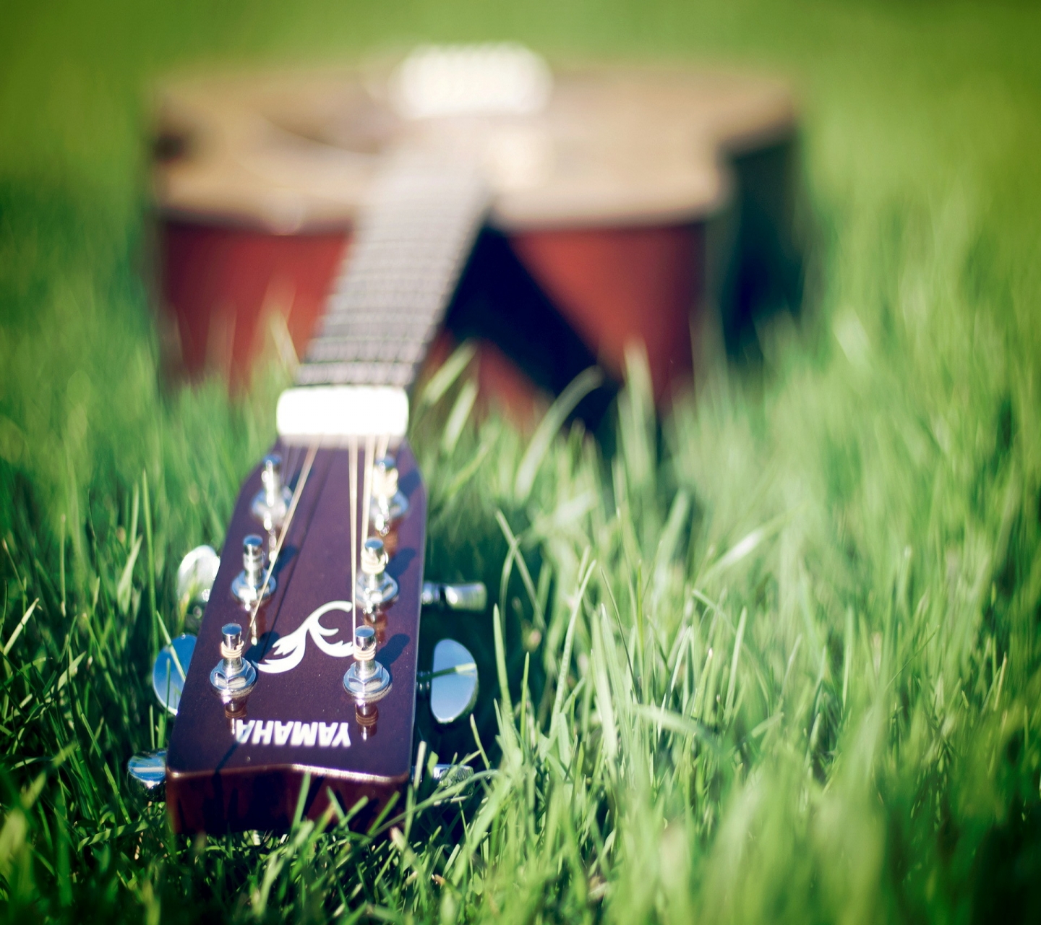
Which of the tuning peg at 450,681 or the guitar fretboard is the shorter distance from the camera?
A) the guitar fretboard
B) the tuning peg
B
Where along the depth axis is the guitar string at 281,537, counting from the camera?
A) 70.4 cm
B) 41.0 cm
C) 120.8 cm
B
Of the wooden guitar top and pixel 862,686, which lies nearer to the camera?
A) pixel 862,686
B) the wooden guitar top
A
